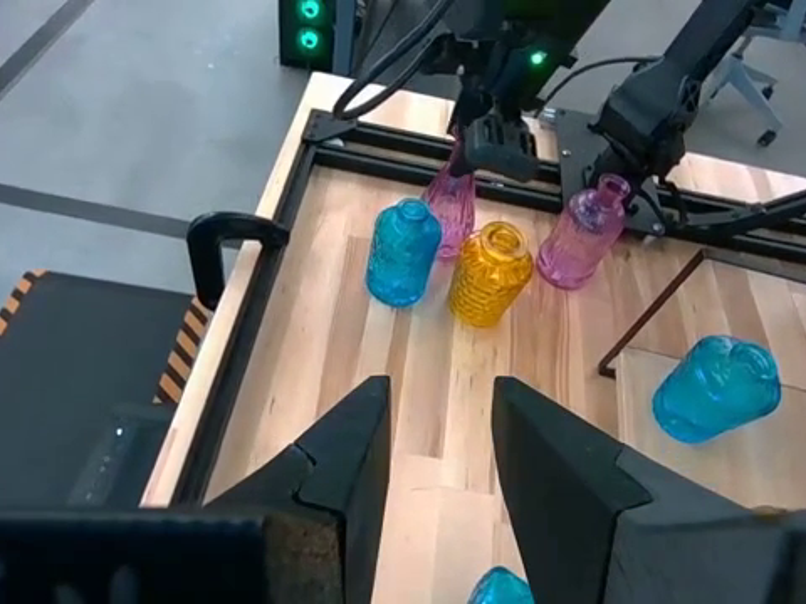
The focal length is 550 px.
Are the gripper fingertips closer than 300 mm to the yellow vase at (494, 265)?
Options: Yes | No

No

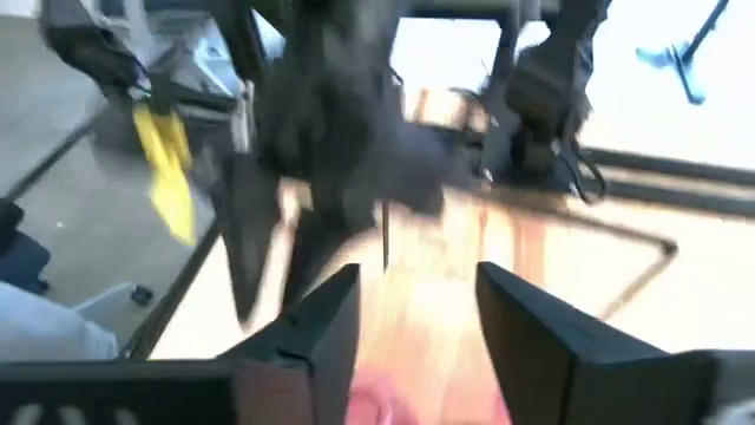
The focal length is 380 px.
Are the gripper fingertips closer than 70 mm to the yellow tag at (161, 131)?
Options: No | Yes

No

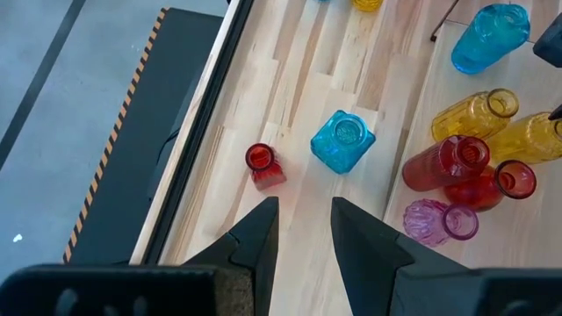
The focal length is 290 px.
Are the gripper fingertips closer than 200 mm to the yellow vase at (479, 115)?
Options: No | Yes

No

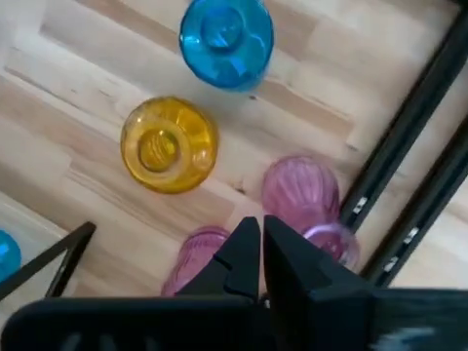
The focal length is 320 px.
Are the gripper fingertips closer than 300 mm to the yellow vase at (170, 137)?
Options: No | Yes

Yes

